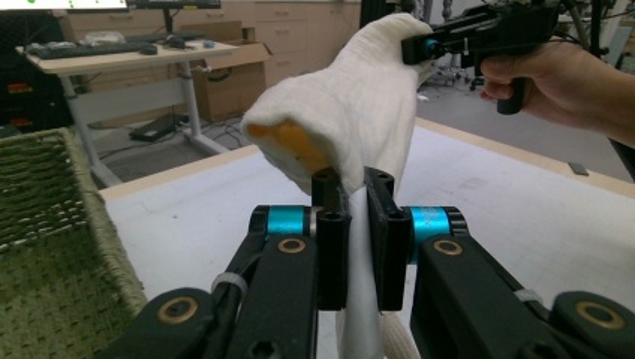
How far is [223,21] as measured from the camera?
101.93 inches

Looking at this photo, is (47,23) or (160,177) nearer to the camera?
(160,177)

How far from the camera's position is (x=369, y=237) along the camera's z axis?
9.5cm

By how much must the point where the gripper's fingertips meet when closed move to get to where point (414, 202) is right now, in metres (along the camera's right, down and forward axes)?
(0.122, 0.024, 0.330)

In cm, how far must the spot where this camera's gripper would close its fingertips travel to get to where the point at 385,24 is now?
24.5

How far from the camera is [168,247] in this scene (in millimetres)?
361

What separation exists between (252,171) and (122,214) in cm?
18.7

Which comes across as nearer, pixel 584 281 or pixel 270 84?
pixel 584 281

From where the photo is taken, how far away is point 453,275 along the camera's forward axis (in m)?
0.062

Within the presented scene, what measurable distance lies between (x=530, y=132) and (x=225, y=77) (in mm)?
2368

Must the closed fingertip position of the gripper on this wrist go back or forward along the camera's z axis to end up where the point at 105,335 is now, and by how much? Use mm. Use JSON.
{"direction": "forward", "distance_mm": 147}

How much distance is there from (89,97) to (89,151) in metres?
0.274

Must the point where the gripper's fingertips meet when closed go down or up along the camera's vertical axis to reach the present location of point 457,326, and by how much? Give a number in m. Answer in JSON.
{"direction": "down", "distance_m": 0.018}

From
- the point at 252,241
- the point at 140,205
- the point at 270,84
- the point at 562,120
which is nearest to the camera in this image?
the point at 252,241

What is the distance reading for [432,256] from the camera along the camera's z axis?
6.8 cm

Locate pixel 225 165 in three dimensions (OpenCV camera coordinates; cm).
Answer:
(-15.0, -2.3, 52.8)

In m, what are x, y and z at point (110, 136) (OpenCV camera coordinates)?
(-1.435, -0.296, 2.230)

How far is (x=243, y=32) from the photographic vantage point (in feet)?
8.963

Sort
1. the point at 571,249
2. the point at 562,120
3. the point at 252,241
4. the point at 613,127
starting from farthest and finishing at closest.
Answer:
the point at 571,249, the point at 562,120, the point at 613,127, the point at 252,241

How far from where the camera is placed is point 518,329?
5.2cm

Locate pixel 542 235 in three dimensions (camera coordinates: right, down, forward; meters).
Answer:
(0.271, 0.068, 0.389)

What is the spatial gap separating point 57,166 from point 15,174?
1.31 inches

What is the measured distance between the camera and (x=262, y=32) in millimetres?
2850

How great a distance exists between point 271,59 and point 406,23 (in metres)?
2.929

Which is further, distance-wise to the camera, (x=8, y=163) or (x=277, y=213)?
(x=8, y=163)

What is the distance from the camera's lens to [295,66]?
3.225 meters

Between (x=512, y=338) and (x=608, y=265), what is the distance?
16.36 inches
